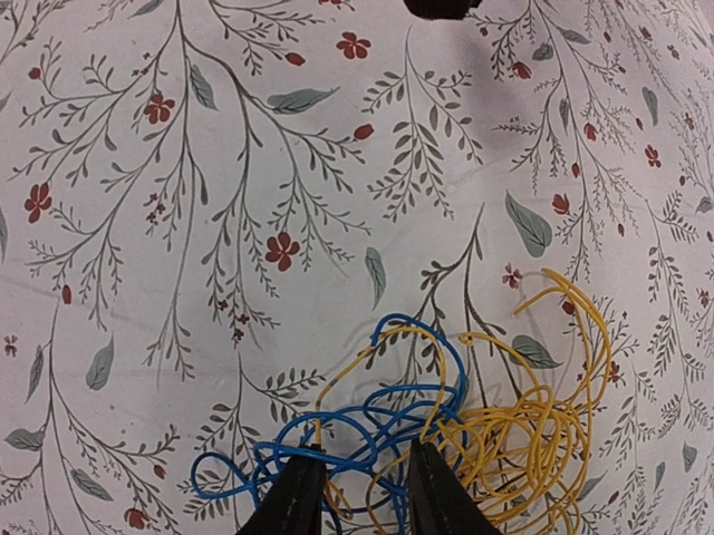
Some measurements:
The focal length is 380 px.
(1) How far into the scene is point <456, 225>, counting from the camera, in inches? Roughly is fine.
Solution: The distance from the camera to point <456, 225> is 6 in.
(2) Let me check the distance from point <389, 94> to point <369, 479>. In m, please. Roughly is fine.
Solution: The actual distance between point <389, 94> and point <369, 479> is close to 0.17 m.
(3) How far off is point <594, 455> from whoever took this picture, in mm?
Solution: The camera is separated from point <594, 455> by 165 mm.
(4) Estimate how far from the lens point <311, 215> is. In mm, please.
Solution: From where the picture was taken, point <311, 215> is about 153 mm away.
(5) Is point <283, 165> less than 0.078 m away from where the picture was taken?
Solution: No.
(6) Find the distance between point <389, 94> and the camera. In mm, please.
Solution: The distance between the lens and point <389, 94> is 163 mm.
